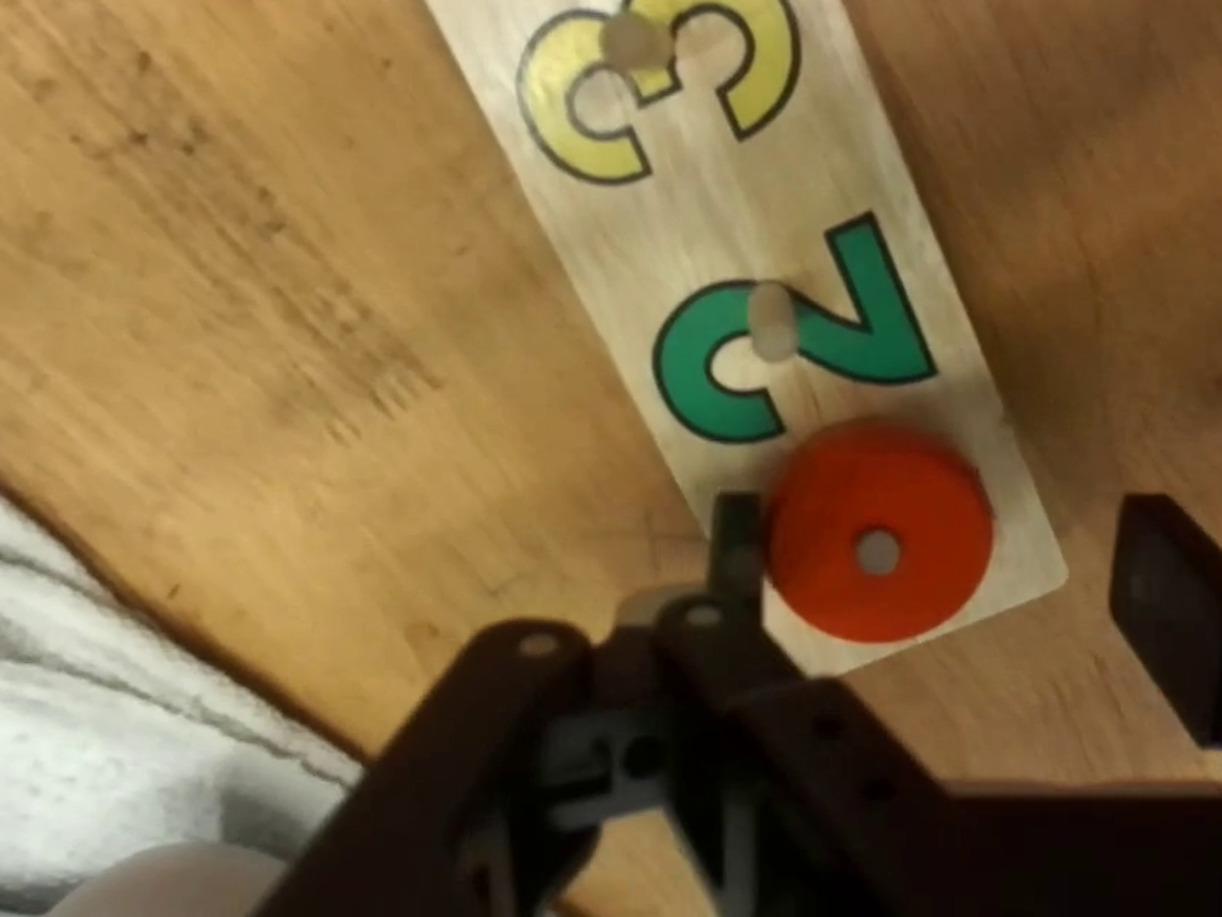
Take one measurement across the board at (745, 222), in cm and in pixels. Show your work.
Actual size ≈ 5.6 cm
Edge pixels: (584, 306), (897, 145)
Size in pixels = sqrt((897 - 584)^2 + (306 - 145)^2) = 352 px
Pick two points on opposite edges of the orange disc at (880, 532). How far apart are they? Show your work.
Actual size ≈ 3.5 cm
Edge pixels: (880, 422), (880, 642)
Size in pixels = 642 - 422 = 220 px
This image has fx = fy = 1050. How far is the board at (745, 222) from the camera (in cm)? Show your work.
Distance from the camera = focal length * actual size / size in pixels = 1050 * 5.6 / 352 = 16.7 cm
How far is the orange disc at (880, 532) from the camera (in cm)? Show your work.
Distance from the camera = focal length * actual size / size in pixels = 1050 * 3.5 / 220 = 16.7 cm
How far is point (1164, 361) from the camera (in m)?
0.18
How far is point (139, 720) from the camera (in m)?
0.18
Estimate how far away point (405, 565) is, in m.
0.19
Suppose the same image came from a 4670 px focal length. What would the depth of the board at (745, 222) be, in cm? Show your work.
Distance from the camera = focal length * actual size / size in pixels = 4670 * 5.6 / 352 = 74.3 cm
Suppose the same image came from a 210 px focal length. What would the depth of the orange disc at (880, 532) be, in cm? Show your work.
Distance from the camera = focal length * actual size / size in pixels = 210 * 3.5 / 220 = 3.3 cm
